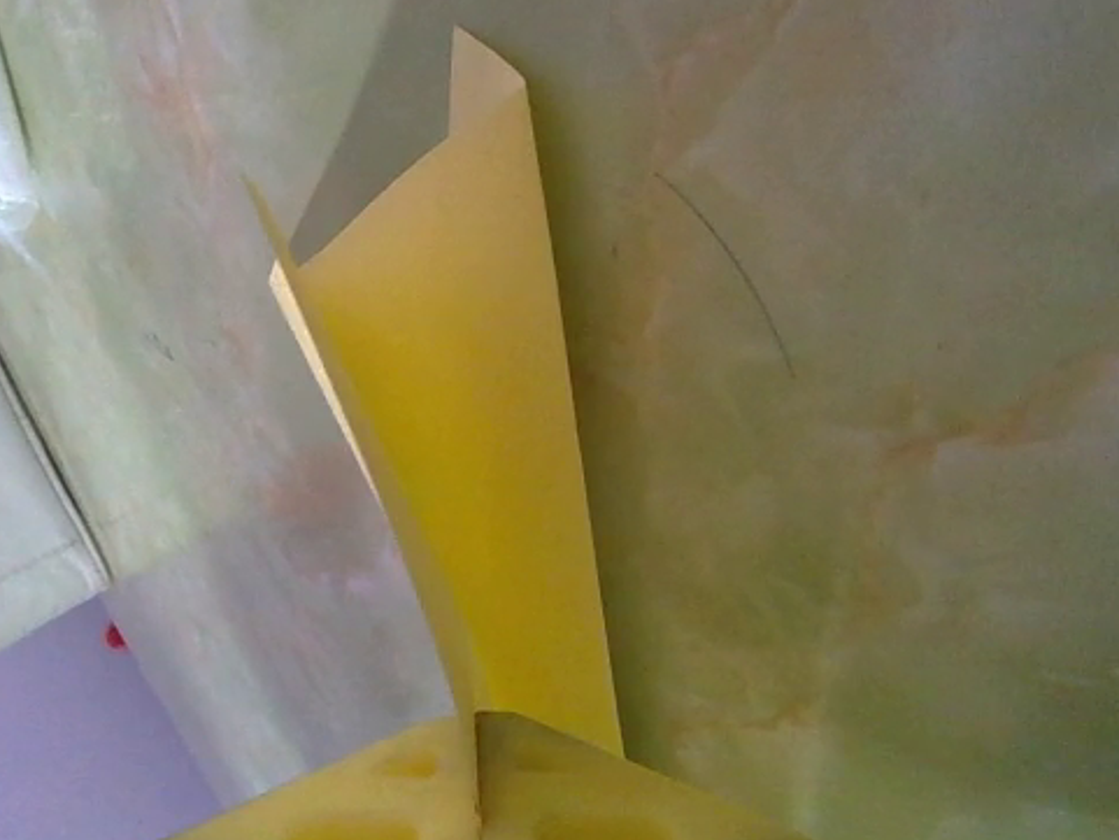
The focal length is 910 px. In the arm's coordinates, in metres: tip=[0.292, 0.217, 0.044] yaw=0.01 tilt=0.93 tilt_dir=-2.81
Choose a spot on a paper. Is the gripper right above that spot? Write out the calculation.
Paper: at (424, 317)
Spot straight below the gripper: (682, 603)
Offset right in the picture ~ -0.030 m
Offset up in the picture ~ 0.031 m
Picture right, in the arm's axes = (cos(yaw), sin(yaw)) = (cos(0.01), sin(0.01)) = (1.000, 0.010)
Picture up, in the arm's axes = (-sin(yaw), cos(yaw)) = (-0.010, 1.000)
Move = offset right * picture right + offset up * picture up = -0.030 * (1.000, 0.010) + 0.031 * (-0.010, 1.000) = (-0.030, 0.031) m
Goal = tip + move = (0.292, 0.217) + (-0.030, 0.031) = (0.262, 0.248) m
Length of the move = sqrt((-0.030)**2 + 0.031**2) = 0.043 m
Lined up (within 0.02 m)? 0.043 >= 0.02, so no
